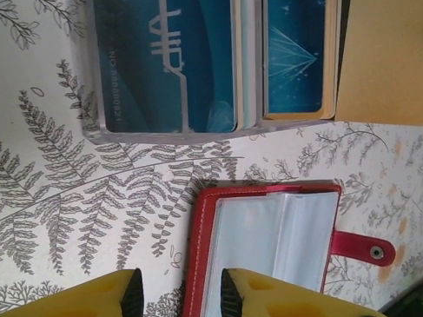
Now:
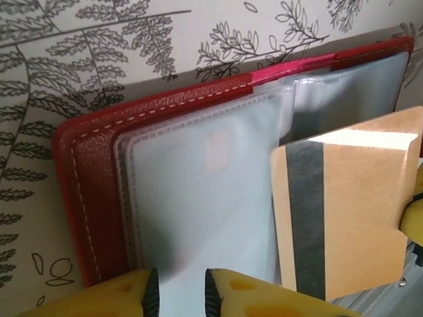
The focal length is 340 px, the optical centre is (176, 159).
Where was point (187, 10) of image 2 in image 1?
[243, 157]
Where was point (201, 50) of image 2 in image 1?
[245, 173]
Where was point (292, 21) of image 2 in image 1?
[281, 167]
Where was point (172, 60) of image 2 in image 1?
[235, 175]
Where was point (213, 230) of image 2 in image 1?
[242, 258]
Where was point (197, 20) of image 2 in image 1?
[246, 161]
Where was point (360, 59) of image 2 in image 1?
[313, 191]
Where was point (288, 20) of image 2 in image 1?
[280, 167]
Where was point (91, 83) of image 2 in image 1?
[208, 177]
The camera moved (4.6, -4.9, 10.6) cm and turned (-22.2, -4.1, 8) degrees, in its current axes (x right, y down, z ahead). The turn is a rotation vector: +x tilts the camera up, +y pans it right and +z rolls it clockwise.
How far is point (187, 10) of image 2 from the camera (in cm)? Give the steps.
Same point in image 1: (243, 157)
Lens distortion: small
Without the rotation = (243, 157) rotated by (22.2, 4.1, -8) degrees = (265, 4)
Shift in x = 265 - 187 = 78 px
Pixels from centre = 265 - 176 = 89 px
Depth = (focal length * move right - pixels from centre * move ahead) / shift = (340 * 4.6 - 89 * 10.6) / 78 = (1564 - 943.4) / 78 = 620.6 / 78 = 8.0 cm
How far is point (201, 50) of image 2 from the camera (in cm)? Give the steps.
Same point in image 1: (245, 173)
Lens distortion: small
Without the rotation = (245, 173) rotated by (22.2, 4.1, -8) degrees = (268, 23)
Shift in x = 268 - 201 = 67 px
Pixels from centre = 268 - 176 = 92 px
Depth = (focal length * move right - pixels from centre * move ahead) / shift = (340 * 4.6 - 92 * 10.6) / 67 = (1564 - 975.2) / 67 = 588.8 / 67 = 8.8 cm
